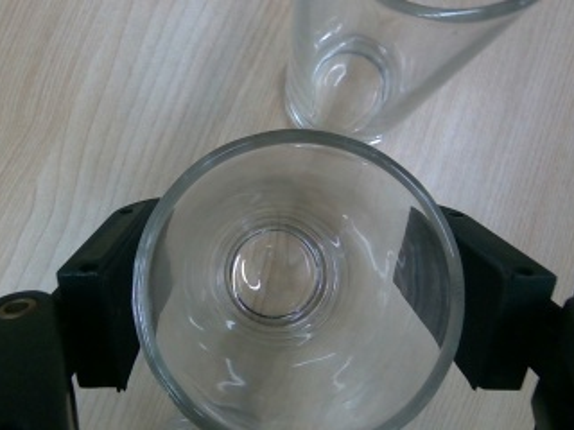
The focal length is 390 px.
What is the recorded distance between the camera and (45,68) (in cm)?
18.7

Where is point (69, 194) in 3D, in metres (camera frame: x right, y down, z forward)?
(-0.107, -0.010, 0.180)

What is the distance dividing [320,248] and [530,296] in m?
0.10

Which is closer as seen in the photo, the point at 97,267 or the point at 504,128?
the point at 97,267

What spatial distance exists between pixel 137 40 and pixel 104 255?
0.524 ft

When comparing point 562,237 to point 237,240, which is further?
point 562,237

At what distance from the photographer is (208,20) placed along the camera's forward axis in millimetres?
196

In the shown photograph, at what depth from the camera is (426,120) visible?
197 millimetres

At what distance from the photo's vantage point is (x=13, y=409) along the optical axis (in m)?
0.05

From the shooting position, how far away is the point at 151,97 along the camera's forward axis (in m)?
0.19

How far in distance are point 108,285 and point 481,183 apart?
18.1cm

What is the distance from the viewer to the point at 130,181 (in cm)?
18.3

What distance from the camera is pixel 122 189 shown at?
0.18m

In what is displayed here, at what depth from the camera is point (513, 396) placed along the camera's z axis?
0.608 feet

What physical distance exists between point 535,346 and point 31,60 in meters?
0.23

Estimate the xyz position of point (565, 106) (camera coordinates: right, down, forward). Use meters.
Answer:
(0.136, -0.053, 0.203)

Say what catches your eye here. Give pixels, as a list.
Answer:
- clear drinking glass [298,285]

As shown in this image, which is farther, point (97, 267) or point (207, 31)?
point (207, 31)
